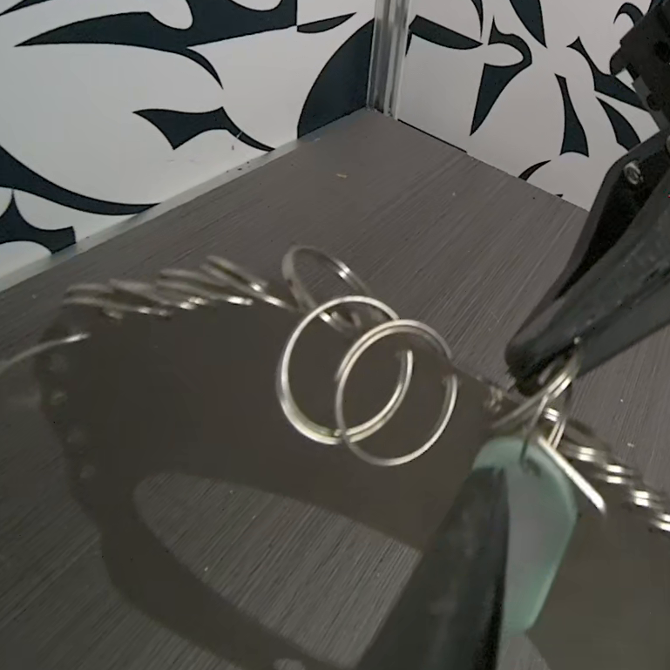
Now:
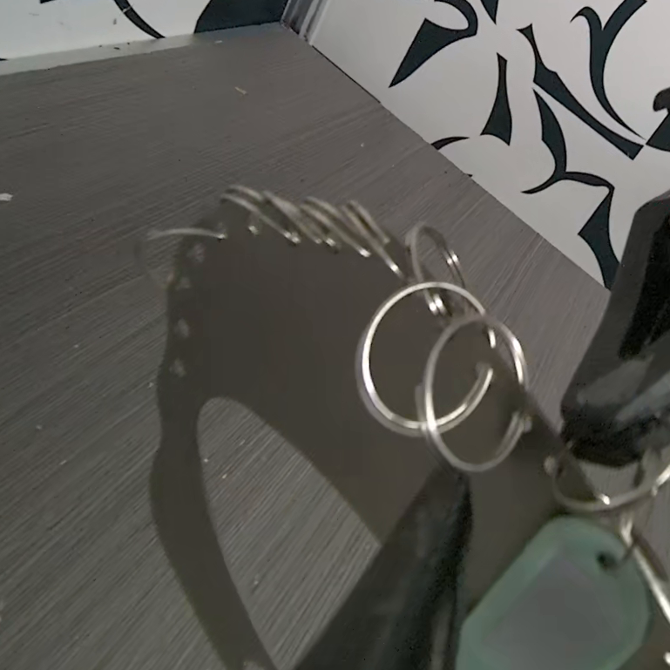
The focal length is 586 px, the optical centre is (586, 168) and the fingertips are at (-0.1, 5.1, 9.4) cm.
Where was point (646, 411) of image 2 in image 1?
[562, 340]
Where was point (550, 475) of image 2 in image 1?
[491, 413]
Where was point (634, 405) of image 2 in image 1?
[548, 336]
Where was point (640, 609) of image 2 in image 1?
[565, 498]
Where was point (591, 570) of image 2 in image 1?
[522, 477]
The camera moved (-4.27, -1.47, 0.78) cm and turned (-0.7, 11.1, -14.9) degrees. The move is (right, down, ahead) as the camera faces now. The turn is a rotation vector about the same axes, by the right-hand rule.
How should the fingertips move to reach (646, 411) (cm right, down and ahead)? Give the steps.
Same point in image 1: (562, 340)
Lens distortion: small
Corrected for the turn = (562, 340) rotated by (0.7, -11.1, 14.9) degrees = (403, 311)
Shift in x = 403 - 646 = -243 px
Pixels from centre = 403 - 586 = -183 px
Depth = (focal length × move right - pixels from centre × move ahead) / shift = (586 × (-4.27) - (-183) × 0.78) / (-243) = (-2502.22 - (-142.74)) / (-243) = -2359.48 / (-243) = 9.7 cm
Right of the camera ≈ 1.0 cm
Down from the camera ≈ 3.8 cm
Offset = (right, down, depth) - fingertips = (1.0, 3.8, 9.7) - (-0.1, 5.1, 9.4) = (1.1, -1.3, 0.3) cm
Between the fingers? maybe
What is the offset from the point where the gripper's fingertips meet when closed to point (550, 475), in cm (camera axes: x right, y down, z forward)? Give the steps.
Same point in image 1: (491, 413)
Lens distortion: small
Corrected for the turn = (491, 413) rotated by (0.7, -11.1, 14.9) degrees = (307, 370)
Shift in x = 307 - 550 = -243 px
Pixels from centre = 307 - 586 = -279 px
Depth = (focal length × move right - pixels from centre × move ahead) / shift = (586 × (-4.27) - (-279) × 0.78) / (-243) = (-2502.22 - (-217.62)) / (-243) = -2284.6 / (-243) = 9.4 cm
Right of the camera ≈ -0.6 cm
Down from the camera ≈ 4.6 cm
Offset = (right, down, depth) - fingertips = (-0.6, 4.6, 9.4) - (-0.1, 5.1, 9.4) = (-0.5, -0.5, 0.0) cm
Between the fingers? yes
